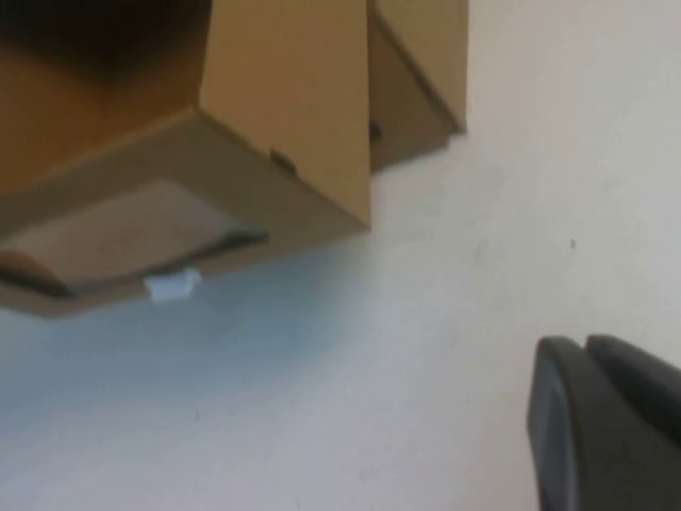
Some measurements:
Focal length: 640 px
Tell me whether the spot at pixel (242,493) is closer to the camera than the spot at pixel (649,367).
No
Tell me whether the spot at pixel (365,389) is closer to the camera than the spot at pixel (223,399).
Yes
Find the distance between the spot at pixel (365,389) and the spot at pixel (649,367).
Around 32.2 centimetres
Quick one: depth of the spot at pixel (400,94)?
Around 46.0 centimetres
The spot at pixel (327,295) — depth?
Around 47.6 centimetres
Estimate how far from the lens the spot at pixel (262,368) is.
Around 47.2 centimetres
